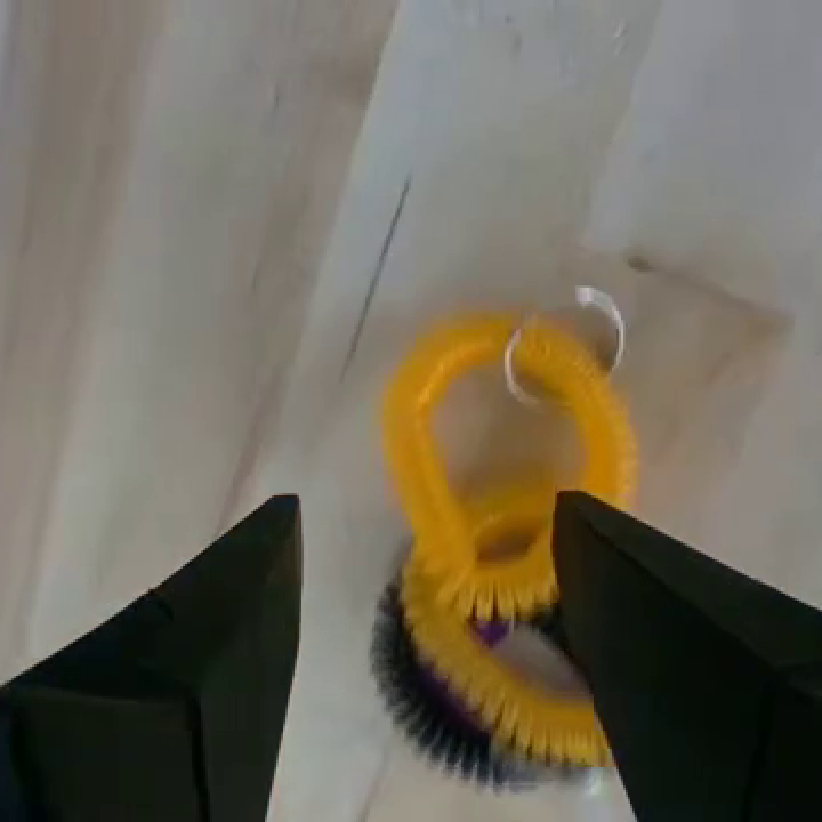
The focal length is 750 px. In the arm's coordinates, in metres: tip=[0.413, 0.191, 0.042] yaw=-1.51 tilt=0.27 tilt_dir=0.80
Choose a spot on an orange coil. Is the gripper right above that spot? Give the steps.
Orange coil: pixel (501, 466)
Going straight down, the gripper lands at: (455, 491)
Error right in the image: about 0.008 m
Error up in the image: about 0.000 m
Image right, in the arm's axes = (cos(yaw), sin(yaw)) = (cos(-1.51), sin(-1.51)) = (0.061, -0.998)
Image up, in the arm's axes = (-sin(yaw), cos(yaw)) = (0.998, 0.061)
Move = error right * image right + error up * image up = 0.008 * (0.061, -0.998) + 0.000 * (0.998, 0.061) = (0.000, -0.008) m
Target = tip + move = (0.413, 0.191) + (0.000, -0.008) = (0.413, 0.183) m
Distance to move = sqrt(0.000^2 + (-0.008)^2) = 0.008 m
Lined up (within 0.02 m)? 0.008 < 0.02, so yes
